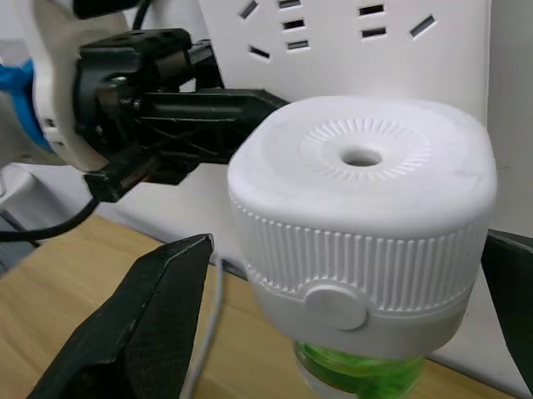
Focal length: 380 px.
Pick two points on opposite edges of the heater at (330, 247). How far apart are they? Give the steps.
True size: about 5.0 cm
Edges: (237, 233), (478, 270)
Apparent size = sqrt((478 - 237)^2 + (270 - 233)^2) = 244 px
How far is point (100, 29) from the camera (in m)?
0.16
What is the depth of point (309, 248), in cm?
7.3
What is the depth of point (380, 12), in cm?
10.7
